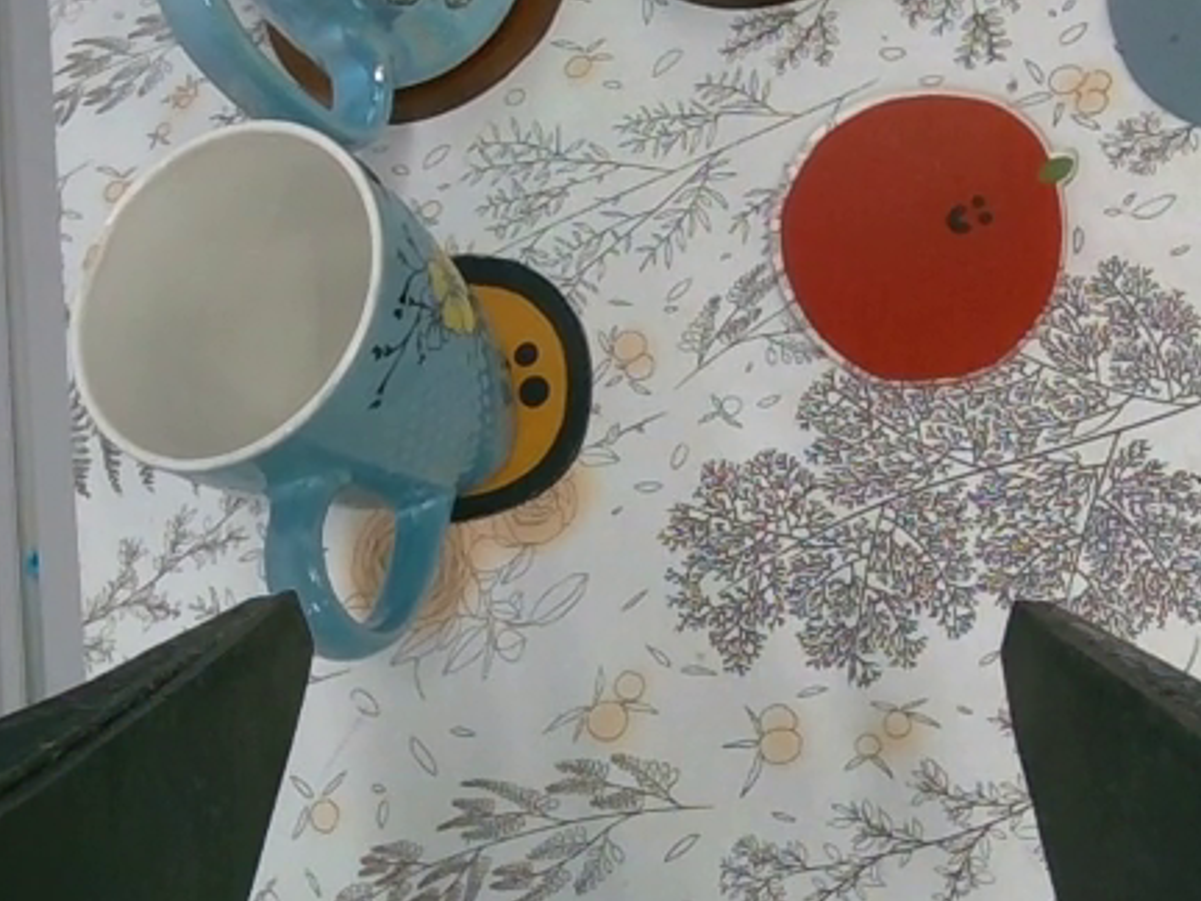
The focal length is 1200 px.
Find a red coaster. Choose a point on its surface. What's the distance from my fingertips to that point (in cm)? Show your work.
Where the fingertips would meet: at (649, 625), depth ≈ 14.9 cm
Red coaster: at (927, 198), depth ≈ 33.3 cm
Ahead = object depth − fingertip depth = 33.3 − 14.9 = 18.4 cm
Right of the fingertips ≈ 7.5 cm
Down from the fingertips ≈ -9.6 cm
Distance = √(ahead² + right² + down²) = √(18.4² + 7.5² + (-9.6)²) = 22.1 cm
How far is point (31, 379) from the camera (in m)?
0.429
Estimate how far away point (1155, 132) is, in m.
0.319
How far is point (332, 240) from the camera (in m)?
0.292
